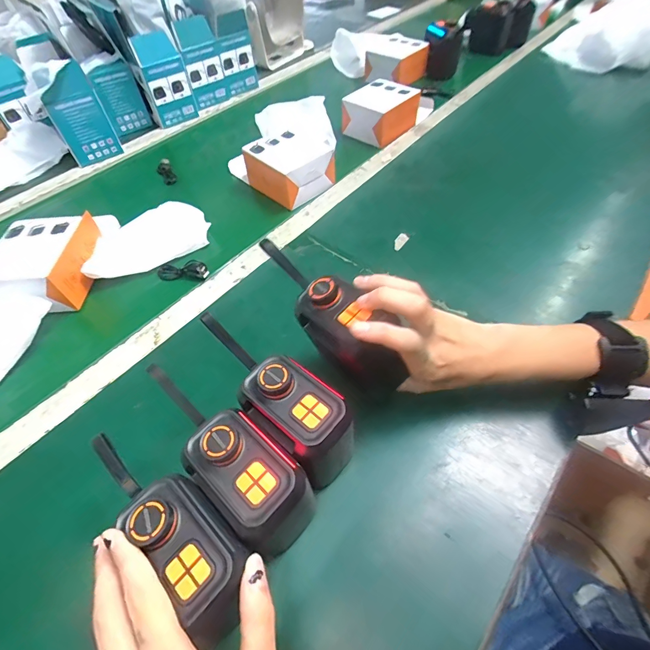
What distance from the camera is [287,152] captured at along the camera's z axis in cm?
55.9

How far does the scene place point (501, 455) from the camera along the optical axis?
0.316 metres

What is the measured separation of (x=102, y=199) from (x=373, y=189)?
546 mm

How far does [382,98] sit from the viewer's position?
0.656 metres

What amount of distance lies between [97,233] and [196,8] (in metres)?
0.596

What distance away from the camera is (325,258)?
496 millimetres

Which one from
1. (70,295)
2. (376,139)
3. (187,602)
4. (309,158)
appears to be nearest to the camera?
(187,602)

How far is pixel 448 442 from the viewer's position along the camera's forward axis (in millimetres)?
327

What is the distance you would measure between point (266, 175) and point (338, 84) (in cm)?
53.7

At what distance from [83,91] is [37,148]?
0.528 ft

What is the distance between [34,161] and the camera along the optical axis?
2.238 feet

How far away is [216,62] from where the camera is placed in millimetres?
788

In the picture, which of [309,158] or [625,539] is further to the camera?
[625,539]

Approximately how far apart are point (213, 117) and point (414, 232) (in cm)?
59.1

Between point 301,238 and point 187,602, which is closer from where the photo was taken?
point 187,602

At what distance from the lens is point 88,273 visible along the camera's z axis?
1.521ft

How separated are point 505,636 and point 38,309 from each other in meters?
0.615

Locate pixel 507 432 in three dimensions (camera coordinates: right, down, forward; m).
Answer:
(0.167, 0.098, 0.329)

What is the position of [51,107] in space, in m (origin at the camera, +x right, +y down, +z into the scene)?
(-0.464, -0.369, 0.609)

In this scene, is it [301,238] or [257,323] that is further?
[301,238]

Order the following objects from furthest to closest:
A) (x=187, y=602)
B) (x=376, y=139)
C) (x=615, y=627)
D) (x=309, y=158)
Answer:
(x=376, y=139), (x=309, y=158), (x=615, y=627), (x=187, y=602)

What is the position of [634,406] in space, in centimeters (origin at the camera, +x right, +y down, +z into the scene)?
(26.6, 7.0, 30.9)

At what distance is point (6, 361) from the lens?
41.2cm
